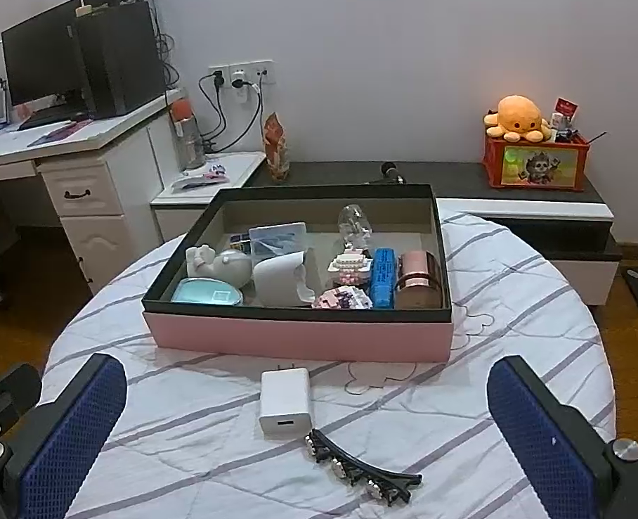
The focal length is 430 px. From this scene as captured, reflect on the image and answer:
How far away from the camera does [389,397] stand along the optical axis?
33.5 centimetres

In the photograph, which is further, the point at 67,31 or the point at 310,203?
the point at 67,31

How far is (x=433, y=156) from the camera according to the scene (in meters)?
1.47

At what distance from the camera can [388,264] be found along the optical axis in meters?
0.46

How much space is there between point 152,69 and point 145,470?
142.6 cm

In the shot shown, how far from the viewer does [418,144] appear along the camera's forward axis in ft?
4.77

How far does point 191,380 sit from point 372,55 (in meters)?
1.26

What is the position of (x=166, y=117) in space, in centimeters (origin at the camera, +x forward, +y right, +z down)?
(141.3, -53.8, -49.8)

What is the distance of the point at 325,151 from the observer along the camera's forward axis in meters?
1.54

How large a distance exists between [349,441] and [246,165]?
1.30m

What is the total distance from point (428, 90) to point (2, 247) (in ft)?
7.83

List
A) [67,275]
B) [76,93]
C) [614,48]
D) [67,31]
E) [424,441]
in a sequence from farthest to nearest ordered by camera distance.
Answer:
[67,275] > [76,93] > [67,31] > [614,48] > [424,441]

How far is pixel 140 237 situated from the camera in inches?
52.12

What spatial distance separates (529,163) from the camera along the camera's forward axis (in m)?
1.20

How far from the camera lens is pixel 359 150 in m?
1.51

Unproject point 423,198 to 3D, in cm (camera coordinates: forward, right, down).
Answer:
(52.3, 12.9, -7.4)

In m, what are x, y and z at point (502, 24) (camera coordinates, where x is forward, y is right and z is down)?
(1.161, 0.603, -0.748)

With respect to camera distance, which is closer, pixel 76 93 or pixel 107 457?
pixel 107 457

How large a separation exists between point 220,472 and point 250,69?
4.627ft

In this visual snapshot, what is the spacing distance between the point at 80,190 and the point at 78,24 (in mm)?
542

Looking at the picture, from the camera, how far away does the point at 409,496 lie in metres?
0.26

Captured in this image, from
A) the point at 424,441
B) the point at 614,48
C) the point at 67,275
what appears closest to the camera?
the point at 424,441

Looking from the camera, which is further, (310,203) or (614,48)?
(614,48)
